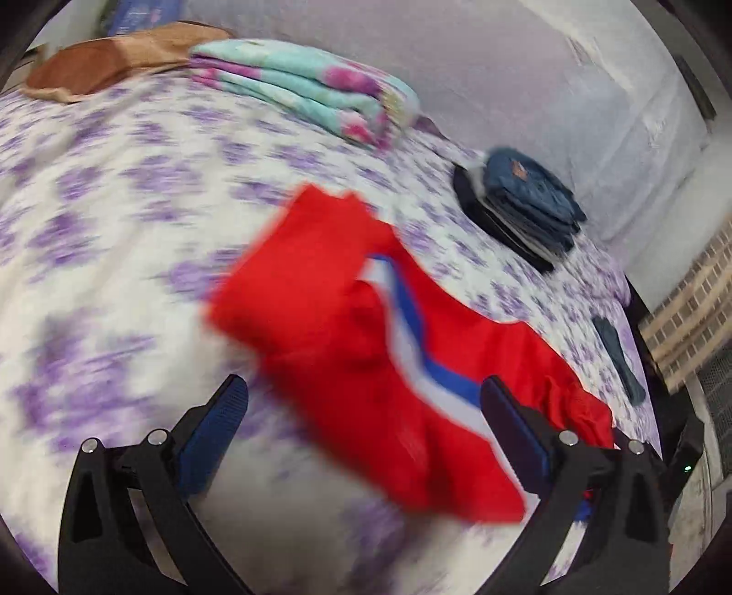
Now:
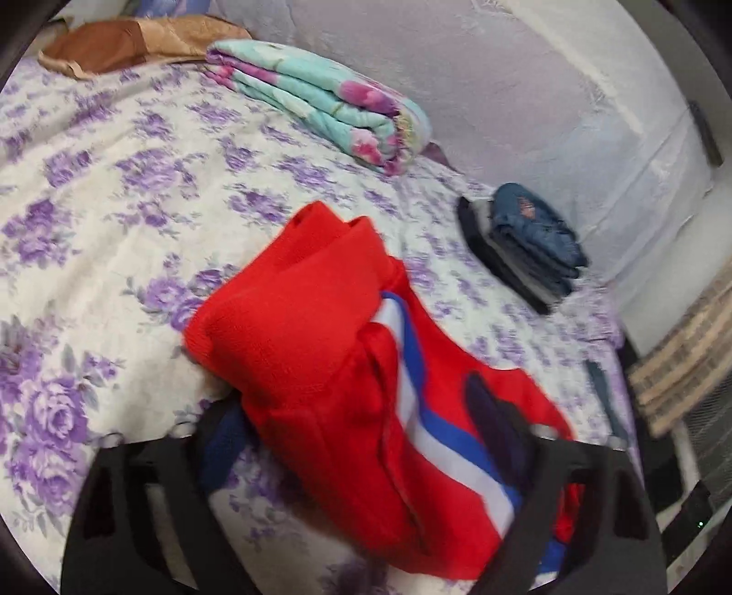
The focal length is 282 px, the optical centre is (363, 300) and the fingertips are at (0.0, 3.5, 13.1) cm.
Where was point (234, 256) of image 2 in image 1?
[244, 237]
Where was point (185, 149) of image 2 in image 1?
[186, 151]
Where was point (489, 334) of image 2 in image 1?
[490, 292]
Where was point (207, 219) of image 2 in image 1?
[216, 209]
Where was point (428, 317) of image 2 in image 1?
[428, 277]
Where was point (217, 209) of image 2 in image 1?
[224, 200]
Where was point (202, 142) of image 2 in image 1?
[200, 142]
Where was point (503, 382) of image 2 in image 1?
[506, 335]
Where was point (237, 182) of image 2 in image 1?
[237, 174]
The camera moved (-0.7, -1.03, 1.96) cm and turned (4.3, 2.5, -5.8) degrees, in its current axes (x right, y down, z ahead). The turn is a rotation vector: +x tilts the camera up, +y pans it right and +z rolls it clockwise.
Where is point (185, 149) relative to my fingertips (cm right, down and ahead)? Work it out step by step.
Same point in image 1: (186, 151)
Lens distortion: too large to triangulate
Depth ≈ 16.8 cm
Right of the camera ≈ -14.2 cm
Down from the camera ≈ -12.1 cm
Offset = (right, down, depth) - fingertips = (-14.2, -12.1, 16.8) - (0.0, 3.5, 13.1) = (-14.2, -15.6, 3.7) cm
Between the fingers? no
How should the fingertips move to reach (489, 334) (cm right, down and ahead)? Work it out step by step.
Same point in image 1: (490, 292)
Lens distortion: small
Without the rotation = (490, 292) rotated by (-4.3, -2.5, 5.8) degrees = (475, 325)
Shift in x = 475 - 489 = -14 px
Pixels from centre = 475 - 363 = 112 px
Depth = (focal length * move right - pixels from centre * move ahead) / shift = (282 * (-0.7) - 112 * 1.96) / (-14) = (-197.4 - 219.52) / (-14) = -416.92 / (-14) = 29.8 cm
Right of the camera ≈ 14.4 cm
Down from the camera ≈ 4.0 cm
Offset = (right, down, depth) - fingertips = (14.4, 4.0, 29.8) - (0.0, 3.5, 13.1) = (14.4, 0.5, 16.7) cm
Between the fingers? no
